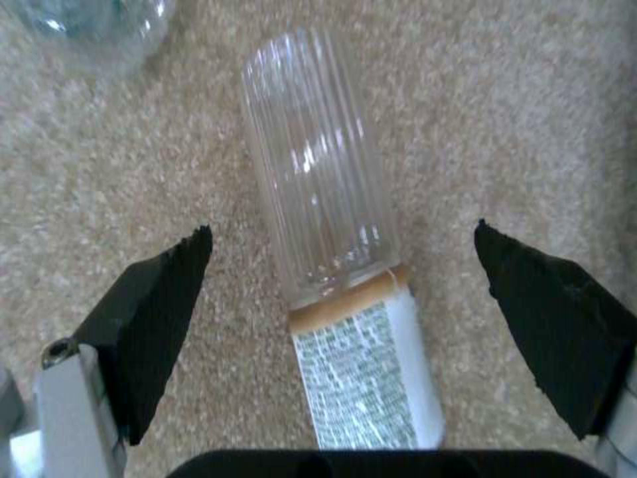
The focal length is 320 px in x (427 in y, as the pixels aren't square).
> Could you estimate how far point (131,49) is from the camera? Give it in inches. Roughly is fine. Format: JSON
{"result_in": 6}
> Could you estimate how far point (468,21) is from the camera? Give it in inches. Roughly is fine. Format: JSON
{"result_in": 8}
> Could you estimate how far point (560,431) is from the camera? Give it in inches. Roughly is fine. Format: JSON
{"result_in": 7}
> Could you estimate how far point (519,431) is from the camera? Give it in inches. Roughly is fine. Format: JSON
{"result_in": 7}
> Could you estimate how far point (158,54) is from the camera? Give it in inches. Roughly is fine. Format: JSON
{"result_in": 6}
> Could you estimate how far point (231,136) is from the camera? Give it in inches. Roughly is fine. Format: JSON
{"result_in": 6}
